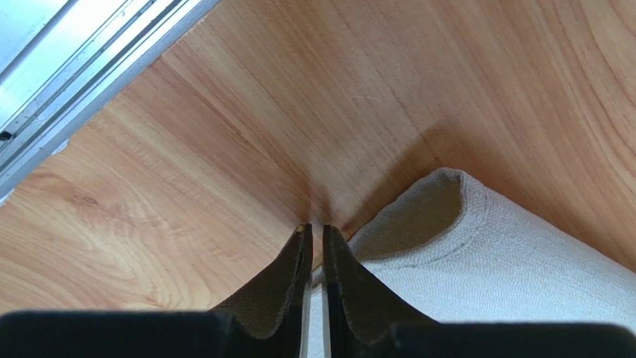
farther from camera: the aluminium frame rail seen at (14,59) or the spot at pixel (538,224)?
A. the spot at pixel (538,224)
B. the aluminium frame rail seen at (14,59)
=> A
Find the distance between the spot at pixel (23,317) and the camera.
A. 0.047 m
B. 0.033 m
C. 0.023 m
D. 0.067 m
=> B
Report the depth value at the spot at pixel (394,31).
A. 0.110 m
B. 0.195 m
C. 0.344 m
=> A
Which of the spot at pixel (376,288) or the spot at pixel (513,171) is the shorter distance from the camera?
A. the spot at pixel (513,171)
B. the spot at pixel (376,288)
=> B
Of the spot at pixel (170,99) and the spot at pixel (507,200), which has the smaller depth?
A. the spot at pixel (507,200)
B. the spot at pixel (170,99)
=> B
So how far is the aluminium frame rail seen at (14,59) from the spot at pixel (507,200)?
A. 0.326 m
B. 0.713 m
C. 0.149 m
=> C
